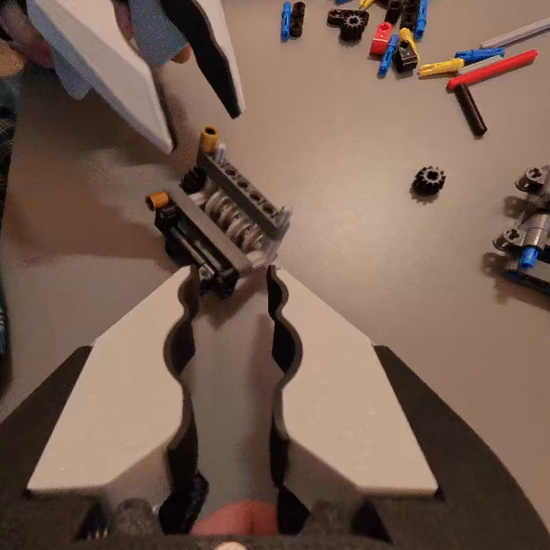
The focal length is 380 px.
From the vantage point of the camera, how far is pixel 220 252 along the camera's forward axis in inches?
6.15

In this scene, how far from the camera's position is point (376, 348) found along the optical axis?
9.5 centimetres

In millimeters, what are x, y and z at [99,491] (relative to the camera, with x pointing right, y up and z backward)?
(-29, -36, -56)

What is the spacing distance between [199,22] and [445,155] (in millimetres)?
129

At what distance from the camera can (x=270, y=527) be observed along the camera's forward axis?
135 millimetres

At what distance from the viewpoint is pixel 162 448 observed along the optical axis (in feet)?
0.210

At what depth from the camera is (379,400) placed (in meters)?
0.080

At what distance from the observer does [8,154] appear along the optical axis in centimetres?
25.9

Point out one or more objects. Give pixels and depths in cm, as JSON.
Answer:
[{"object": "small sub-assembly", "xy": [219, 213], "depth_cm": 16.8}, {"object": "bench", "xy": [386, 259], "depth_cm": 17.9}]

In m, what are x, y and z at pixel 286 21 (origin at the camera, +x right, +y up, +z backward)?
(0.004, 0.144, -0.234)

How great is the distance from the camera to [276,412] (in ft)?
0.245

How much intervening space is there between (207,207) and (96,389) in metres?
0.106

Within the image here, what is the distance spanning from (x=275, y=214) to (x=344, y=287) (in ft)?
0.152

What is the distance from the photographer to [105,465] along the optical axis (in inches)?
2.36
